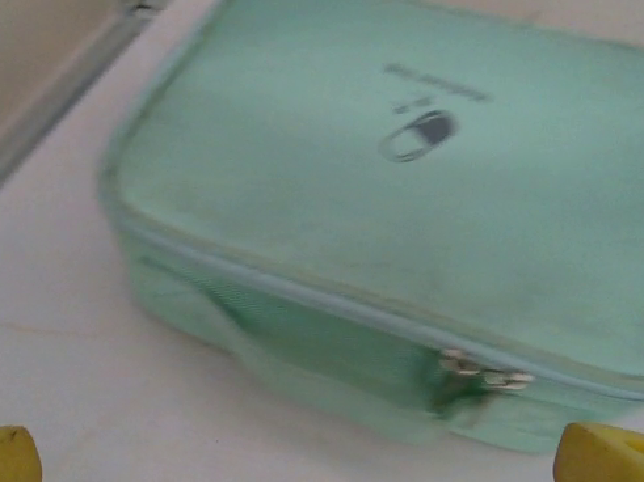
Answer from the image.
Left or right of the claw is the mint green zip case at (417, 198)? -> right
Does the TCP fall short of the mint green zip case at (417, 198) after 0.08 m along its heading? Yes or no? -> yes
